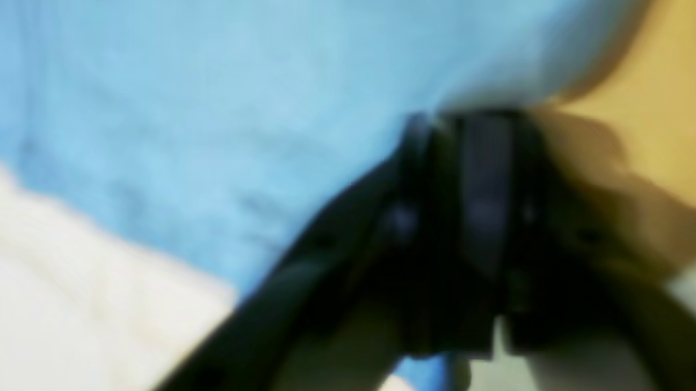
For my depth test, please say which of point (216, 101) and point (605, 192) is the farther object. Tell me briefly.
In this photo, of point (216, 101) and point (605, 192), the more distant one is point (216, 101).
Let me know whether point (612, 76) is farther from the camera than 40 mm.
Yes
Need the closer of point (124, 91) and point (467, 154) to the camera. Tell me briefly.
Between point (124, 91) and point (467, 154), the one more in the foreground is point (467, 154).
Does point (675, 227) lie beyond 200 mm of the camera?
No
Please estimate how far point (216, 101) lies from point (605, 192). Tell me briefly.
In the real scene, point (216, 101) and point (605, 192) are separated by 115 mm, point to point.
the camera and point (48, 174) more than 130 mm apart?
Yes
